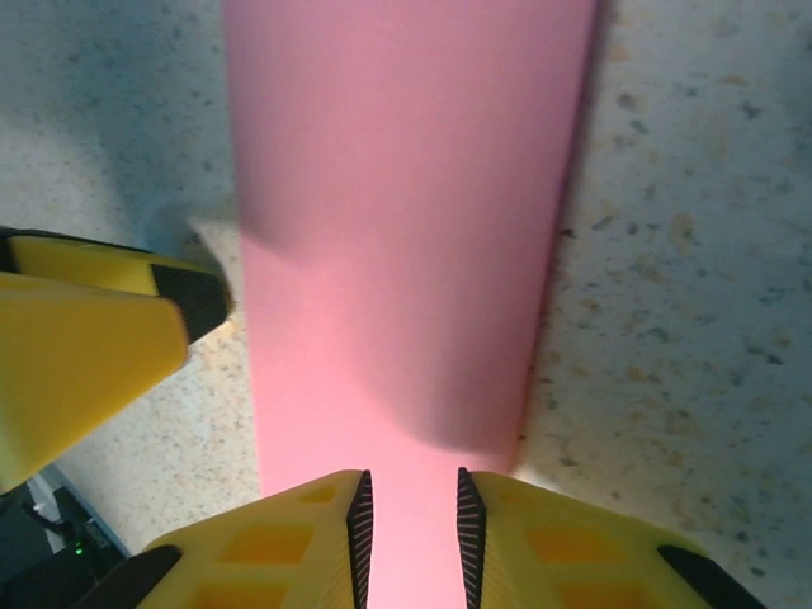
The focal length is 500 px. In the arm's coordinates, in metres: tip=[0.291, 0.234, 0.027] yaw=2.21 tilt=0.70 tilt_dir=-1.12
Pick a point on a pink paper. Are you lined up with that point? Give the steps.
Pink paper: pixel (404, 127)
Going straight down, the gripper lands at: (471, 447)
Gap right in the image ≈ -0.016 m
Gap up in the image ≈ 0.066 m
Image right, in the arm's axes = (cos(yaw), sin(yaw)) = (cos(2.21), sin(2.21)) = (-0.597, 0.803)
Image up, in the arm's axes = (-sin(yaw), cos(yaw)) = (-0.803, -0.597)
Move = gap right × image right + gap up × image up = -0.016 × (-0.597, 0.803) + 0.066 × (-0.803, -0.597) = (-0.043, -0.052) m
Goal = tip + move = (0.291, 0.234) + (-0.043, -0.052) = (0.248, 0.182) m
Distance to move = √((-0.043)² + (-0.052)²) = 0.067 m
Lined up (within 0.02 m)? 0.067 ≥ 0.02, so no
